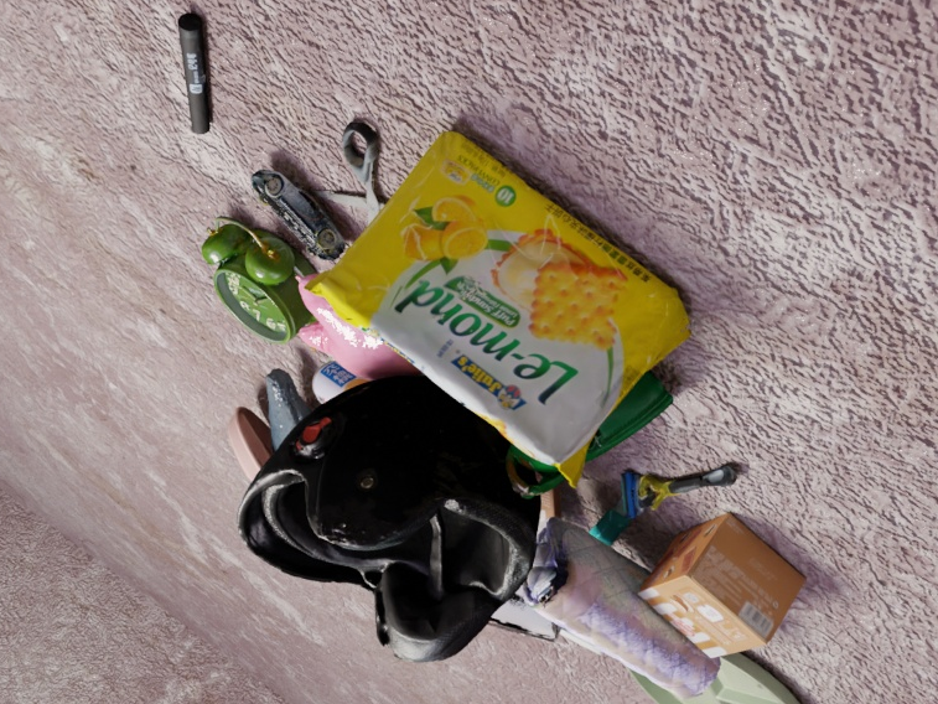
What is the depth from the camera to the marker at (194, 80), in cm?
97.8
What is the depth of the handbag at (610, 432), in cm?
91.1
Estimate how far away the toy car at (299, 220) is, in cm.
102.4
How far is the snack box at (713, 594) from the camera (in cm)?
101.4
